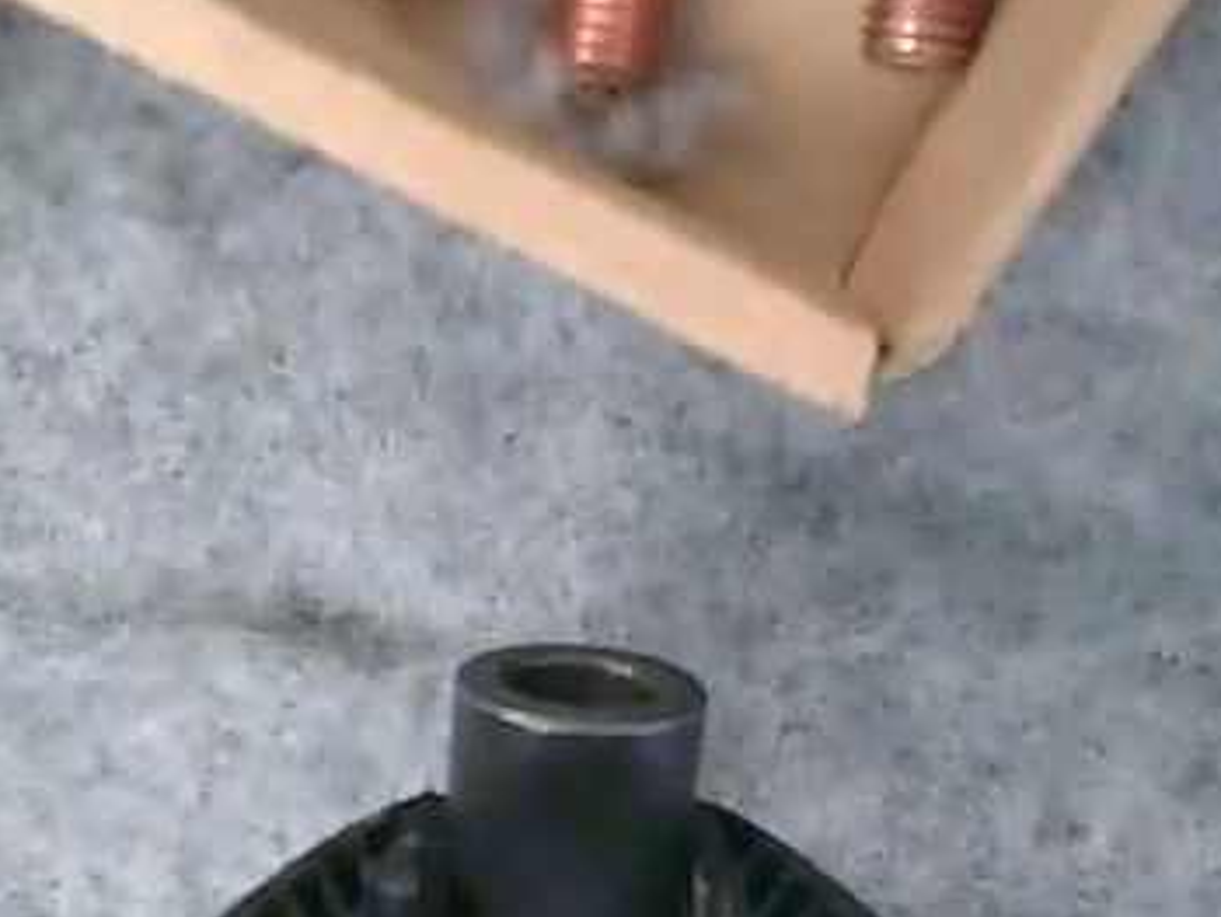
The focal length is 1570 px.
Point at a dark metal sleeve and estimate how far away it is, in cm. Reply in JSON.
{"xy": [573, 737], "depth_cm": 11.6}
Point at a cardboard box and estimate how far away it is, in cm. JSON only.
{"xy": [905, 186], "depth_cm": 13.9}
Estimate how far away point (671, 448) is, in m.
0.151
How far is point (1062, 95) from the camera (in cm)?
10.8
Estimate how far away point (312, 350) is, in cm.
15.0
